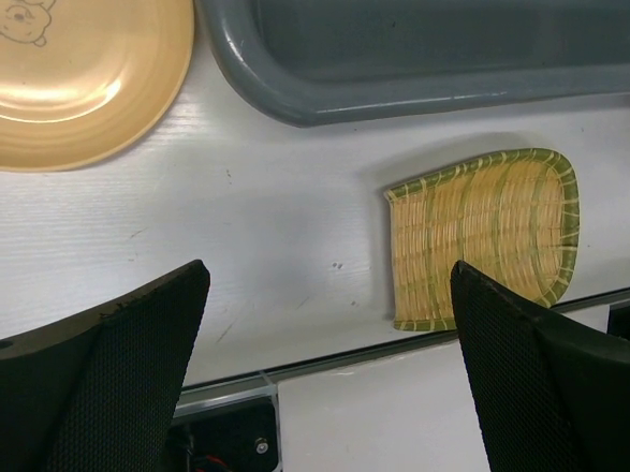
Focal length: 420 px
Measured left/right from the fingertips, the bamboo tray at (499, 211) sits 158 millimetres to the right.
The remaining forward travel before the fingers are even with the bamboo tray at (499, 211) is 187 millimetres.
